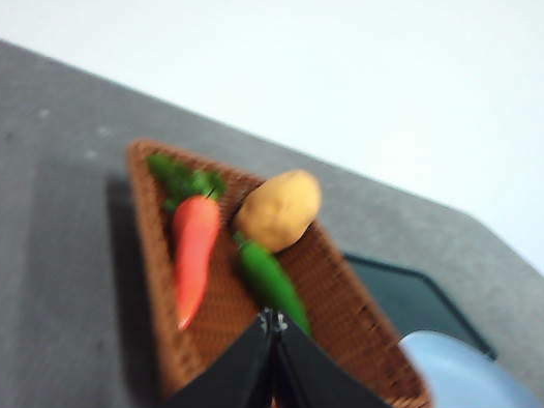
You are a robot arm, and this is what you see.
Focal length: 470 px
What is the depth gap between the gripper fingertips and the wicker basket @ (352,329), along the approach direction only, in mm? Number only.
210

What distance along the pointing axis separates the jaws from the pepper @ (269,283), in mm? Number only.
229

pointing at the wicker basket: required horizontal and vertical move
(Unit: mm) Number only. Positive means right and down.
63, 134

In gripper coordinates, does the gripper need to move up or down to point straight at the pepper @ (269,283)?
down

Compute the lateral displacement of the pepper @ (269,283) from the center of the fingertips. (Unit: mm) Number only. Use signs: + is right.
-3

